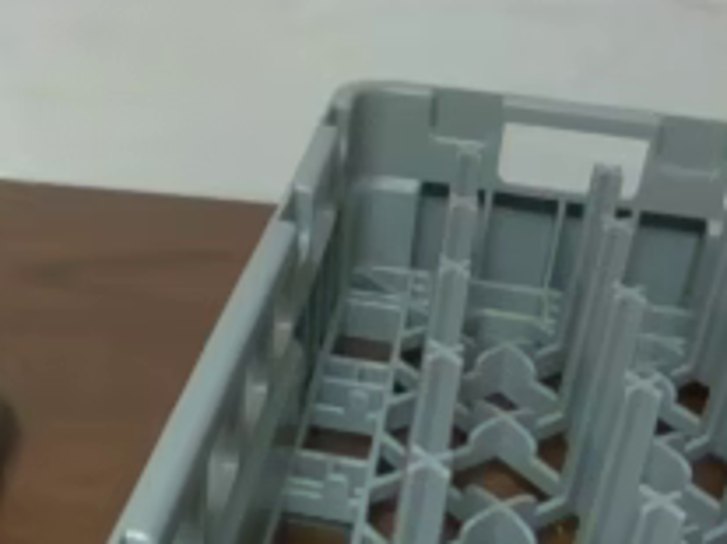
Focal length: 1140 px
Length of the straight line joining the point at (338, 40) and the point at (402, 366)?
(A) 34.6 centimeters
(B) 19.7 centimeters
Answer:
B
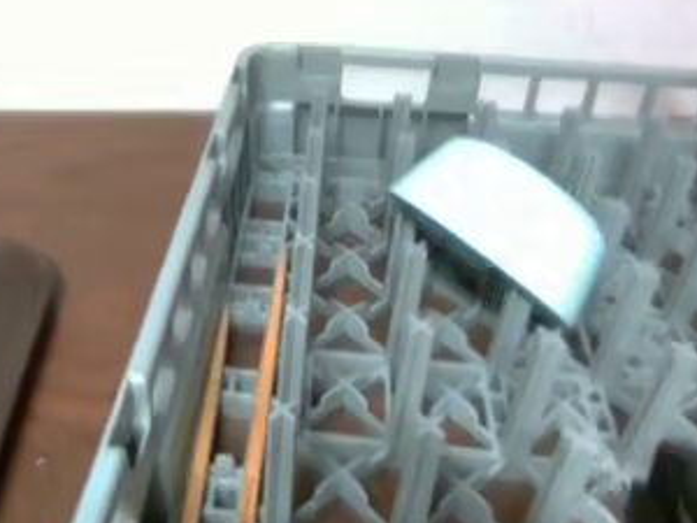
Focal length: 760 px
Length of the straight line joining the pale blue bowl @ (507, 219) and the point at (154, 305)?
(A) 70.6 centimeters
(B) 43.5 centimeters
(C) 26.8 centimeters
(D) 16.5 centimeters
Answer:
D
